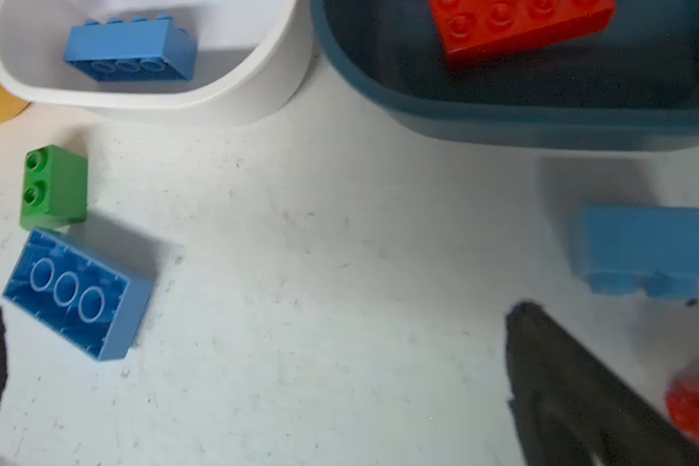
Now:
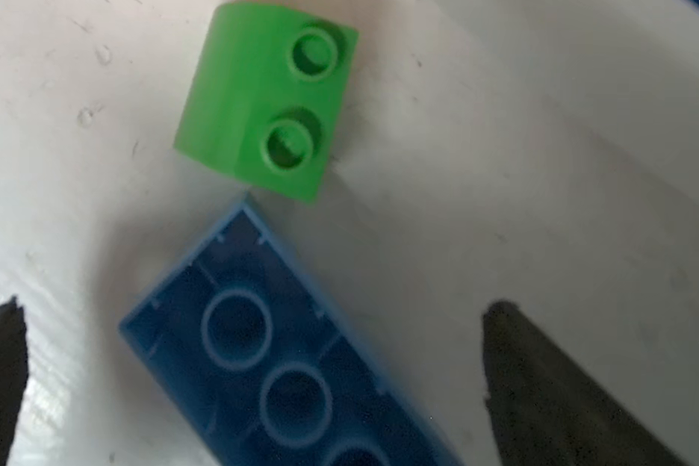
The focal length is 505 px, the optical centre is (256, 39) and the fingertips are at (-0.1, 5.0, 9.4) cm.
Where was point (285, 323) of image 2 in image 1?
[60, 263]
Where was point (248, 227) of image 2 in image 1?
[36, 235]
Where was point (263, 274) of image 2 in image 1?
[49, 249]
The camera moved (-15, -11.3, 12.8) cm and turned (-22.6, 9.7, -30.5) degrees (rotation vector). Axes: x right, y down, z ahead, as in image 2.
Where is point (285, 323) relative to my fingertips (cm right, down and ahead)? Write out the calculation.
Same point in image 1: (60, 263)
Lens distortion: small
With the camera's turn undone = (60, 263) rotated by (22.6, -9.7, 30.5) degrees = (-71, -86)
Parallax in y = -86 - 323 = -409 px
Pixels from centre = -86 - 39 = -125 px
Depth = (focal length × move down - pixels from centre × move ahead) / parallax = (505 × (-11.3) - (-125) × 12.8) / (-409) = (-5706.5 - (-1600)) / (-409) = -4106.5 / (-409) = 10.0 cm
Right of the camera ≈ 0.6 cm
Down from the camera ≈ 5.3 cm
From the fingertips = (right, down, depth) - fingertips = (0.6, 5.3, 10.0) - (-0.1, 5.0, 9.4) = (0.7, 0.3, 0.6) cm
Between the fingers? yes
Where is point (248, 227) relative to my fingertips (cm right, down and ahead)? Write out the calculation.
Same point in image 1: (36, 235)
Lens distortion: small
With the camera's turn undone = (36, 235) rotated by (22.6, -9.7, 30.5) degrees = (-88, -126)
Parallax in y = -126 - 227 = -353 px
Pixels from centre = -126 - 39 = -165 px
Depth = (focal length × move down - pixels from centre × move ahead) / parallax = (505 × (-11.3) - (-165) × 12.8) / (-353) = (-5706.5 - (-2112)) / (-353) = -3594.5 / (-353) = 10.2 cm
Right of the camera ≈ -0.2 cm
Down from the camera ≈ 3.6 cm
From the fingertips = (right, down, depth) - fingertips = (-0.2, 3.6, 10.2) - (-0.1, 5.0, 9.4) = (-0.1, -1.4, 0.8) cm
Between the fingers? maybe
